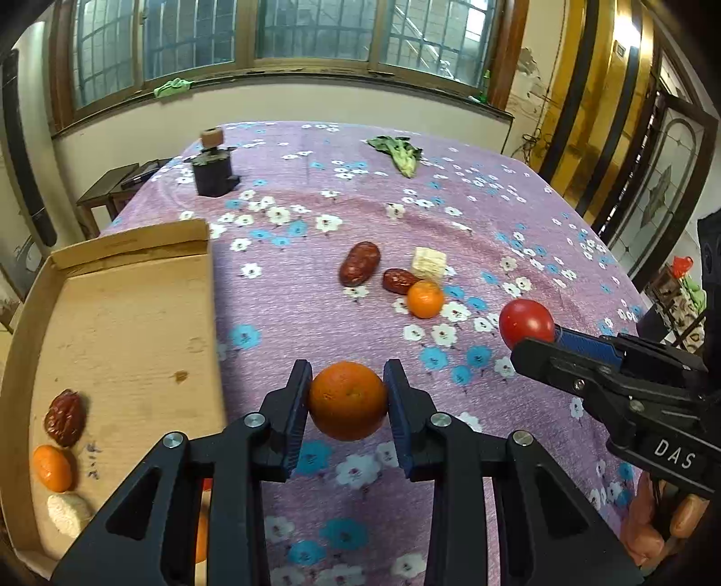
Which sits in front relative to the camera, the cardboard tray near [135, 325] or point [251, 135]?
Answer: cardboard tray near [135, 325]
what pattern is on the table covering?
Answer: white and blue flowers
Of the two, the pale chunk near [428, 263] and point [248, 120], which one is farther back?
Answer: point [248, 120]
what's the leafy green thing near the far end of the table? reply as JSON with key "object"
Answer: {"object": "leafy green vegetable"}
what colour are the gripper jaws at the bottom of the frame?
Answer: black
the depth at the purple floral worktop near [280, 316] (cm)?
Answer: 21.8
